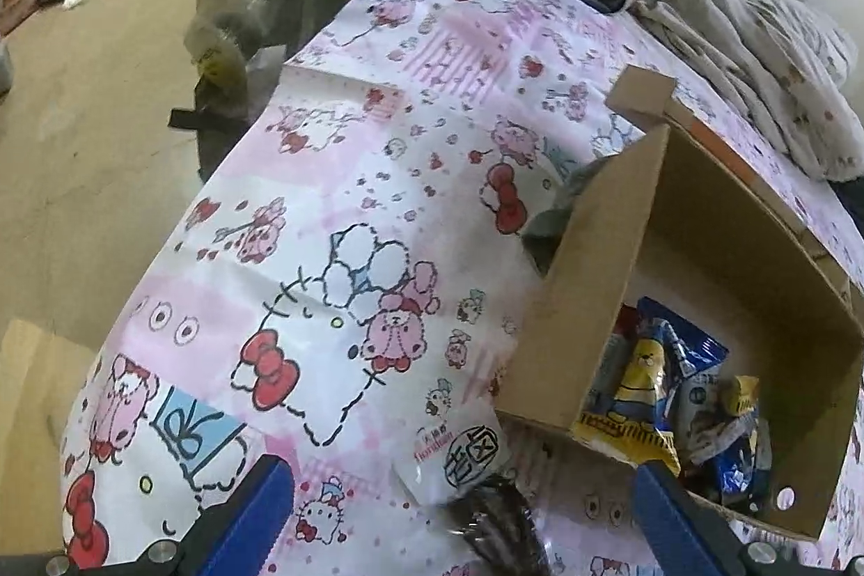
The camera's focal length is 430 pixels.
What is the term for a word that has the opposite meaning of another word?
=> An antonym
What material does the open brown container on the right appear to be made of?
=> It appears to be made of cardboard.
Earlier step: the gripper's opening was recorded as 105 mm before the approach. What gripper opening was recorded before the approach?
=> 105 mm
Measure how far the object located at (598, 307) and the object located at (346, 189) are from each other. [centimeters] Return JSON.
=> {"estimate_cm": 18.3}
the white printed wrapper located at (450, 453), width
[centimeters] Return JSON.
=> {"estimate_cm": 4.3}
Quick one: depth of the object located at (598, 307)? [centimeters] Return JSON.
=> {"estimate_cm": 19.1}
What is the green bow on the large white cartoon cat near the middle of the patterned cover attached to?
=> The bow is red rather than green, and it is on the cat's head.
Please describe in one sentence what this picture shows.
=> The picture shows an open box of packaged items resting on a surface covered with cartoon-patterned fabric or sheeting, with blue gripper tips visible at the lower edge.
